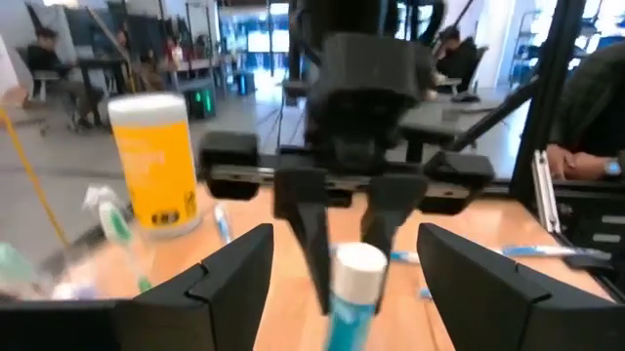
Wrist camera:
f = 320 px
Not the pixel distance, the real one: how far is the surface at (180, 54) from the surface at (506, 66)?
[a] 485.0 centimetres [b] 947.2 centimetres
[a]
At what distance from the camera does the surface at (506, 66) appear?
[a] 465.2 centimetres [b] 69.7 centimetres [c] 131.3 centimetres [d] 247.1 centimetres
[a]
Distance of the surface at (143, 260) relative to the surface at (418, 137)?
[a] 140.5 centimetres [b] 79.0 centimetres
[b]
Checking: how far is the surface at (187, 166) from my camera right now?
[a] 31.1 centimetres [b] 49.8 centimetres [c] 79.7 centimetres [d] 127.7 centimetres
[b]
